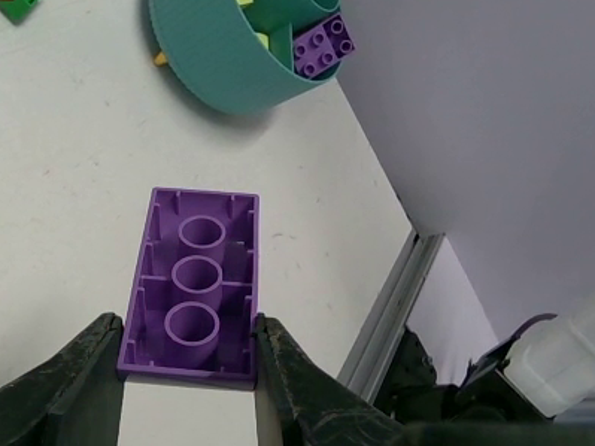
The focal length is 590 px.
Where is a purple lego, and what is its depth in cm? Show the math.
Position in the image: (194, 299)
Endpoints: (135, 283), (256, 293)
Size in pixels = √((256 − 135)² + (293 − 283)²) = 121 px
Physical size ≈ 3.2 cm
Depth = focal length × physical size ÷ size in pixels = 590 × 3.2 ÷ 121 = 15.6 cm
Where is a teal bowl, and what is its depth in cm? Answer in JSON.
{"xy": [211, 45], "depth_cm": 41.1}
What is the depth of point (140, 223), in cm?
41.4
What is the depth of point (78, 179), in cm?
38.2
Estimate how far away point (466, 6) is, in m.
0.60
